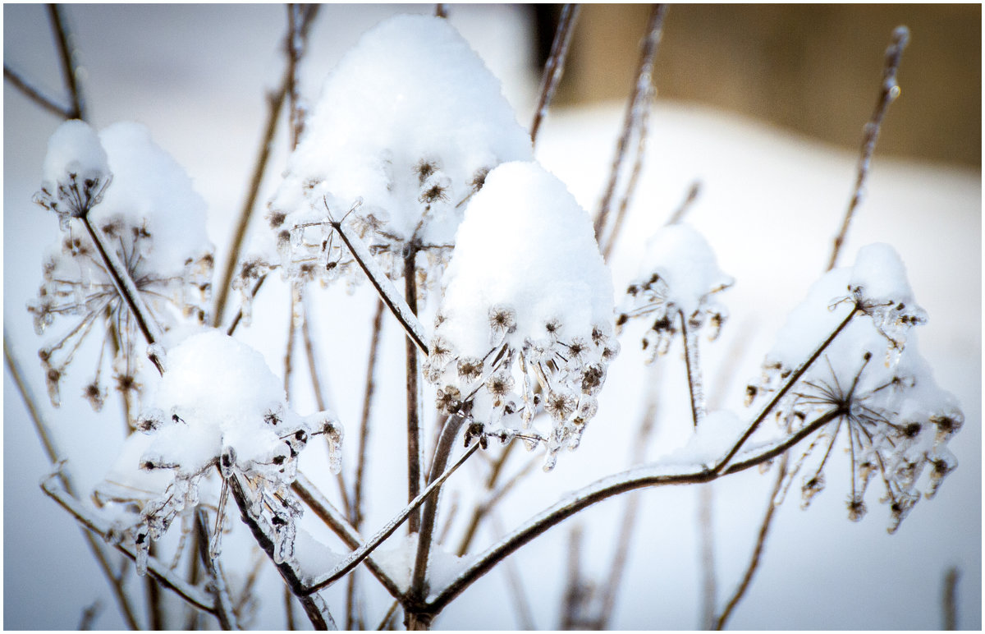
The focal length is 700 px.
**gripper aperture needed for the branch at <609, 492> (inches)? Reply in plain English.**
Around 0.2 inches across.

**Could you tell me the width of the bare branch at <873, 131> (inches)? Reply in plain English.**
roughly 0.2 inches

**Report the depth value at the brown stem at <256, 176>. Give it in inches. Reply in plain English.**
Roughly 11.2 inches from the viewpoint.

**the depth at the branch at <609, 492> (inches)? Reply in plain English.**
About 7.6 inches from the camera.

